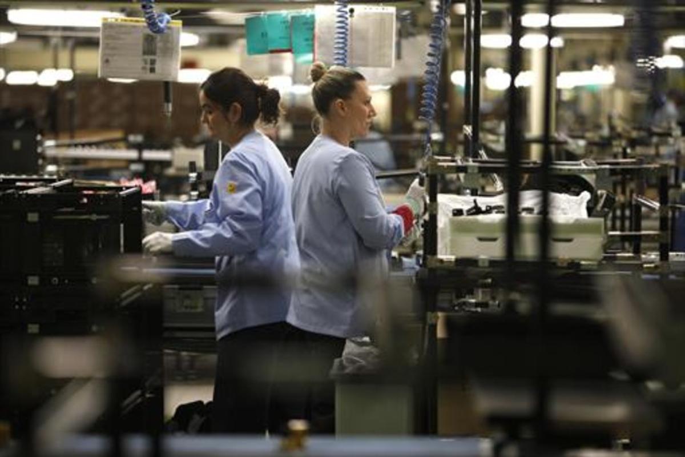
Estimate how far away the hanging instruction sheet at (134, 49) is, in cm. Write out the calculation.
Edges: (99, 49), (180, 49)
Physical span ~ 36.8 cm
Apparent span = 180 - 99 = 81 px
Focal length ~ 2310 px
Distance = focal length * physical span / apparent span = 2310 * 36.8 / 81 = 1049.5 cm
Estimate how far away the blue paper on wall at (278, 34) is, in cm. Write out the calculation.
Edges: (278, 12), (279, 51)
Physical span ~ 18.7 cm
Apparent span = sqrt((279 - 278)**2 + (51 - 12)**2) = 39 px
Distance = focal length * physical span / apparent span = 2310 * 18.7 / 39 = 1107.6 cm
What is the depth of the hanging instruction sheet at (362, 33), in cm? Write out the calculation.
Edges: (313, 39), (396, 39)
Physical span ~ 37.5 cm
Apparent span = 396 - 313 = 83 px
Distance = focal length * physical span / apparent span = 2310 * 37.5 / 83 = 1043.7 cm
